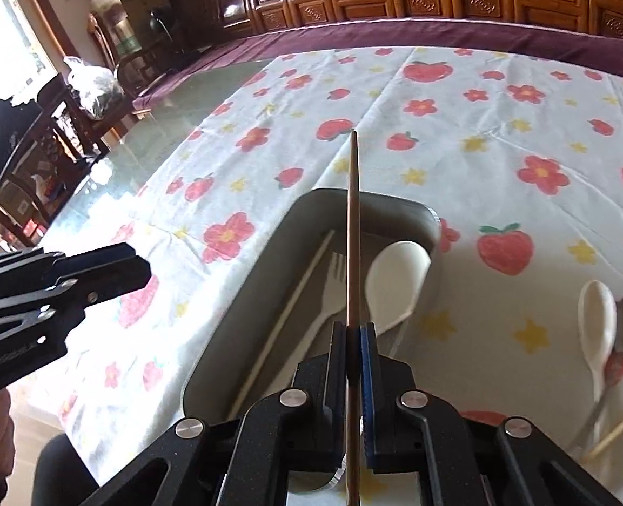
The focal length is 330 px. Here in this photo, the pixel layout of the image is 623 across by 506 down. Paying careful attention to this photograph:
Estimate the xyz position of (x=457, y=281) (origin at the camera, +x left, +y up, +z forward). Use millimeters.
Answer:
(-114, -23, 244)

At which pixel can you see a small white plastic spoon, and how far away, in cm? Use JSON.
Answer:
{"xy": [597, 314], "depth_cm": 17.1}

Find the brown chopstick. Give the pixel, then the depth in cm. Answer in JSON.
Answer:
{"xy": [353, 222], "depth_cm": 15.9}

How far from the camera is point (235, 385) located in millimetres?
245

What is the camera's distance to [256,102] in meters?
0.555

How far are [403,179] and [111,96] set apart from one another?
5.960 feet

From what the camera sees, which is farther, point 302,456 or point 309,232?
point 309,232

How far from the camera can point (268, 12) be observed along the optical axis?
49.67 inches

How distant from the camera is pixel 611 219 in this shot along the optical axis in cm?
21.4

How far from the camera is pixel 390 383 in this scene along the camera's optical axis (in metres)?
0.089

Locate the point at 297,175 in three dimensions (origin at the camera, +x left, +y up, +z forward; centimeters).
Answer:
(1.7, 9.1, 38.5)

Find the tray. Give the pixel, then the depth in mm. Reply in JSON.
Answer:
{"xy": [258, 276], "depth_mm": 253}

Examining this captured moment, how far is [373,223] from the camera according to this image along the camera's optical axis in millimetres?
278

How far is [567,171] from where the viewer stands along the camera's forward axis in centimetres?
26.0

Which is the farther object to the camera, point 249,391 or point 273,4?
point 273,4

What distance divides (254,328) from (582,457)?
0.265 metres

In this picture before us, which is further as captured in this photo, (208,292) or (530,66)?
(530,66)

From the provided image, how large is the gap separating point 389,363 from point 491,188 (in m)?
0.255

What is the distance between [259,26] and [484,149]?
59.12 inches

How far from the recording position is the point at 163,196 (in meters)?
0.472
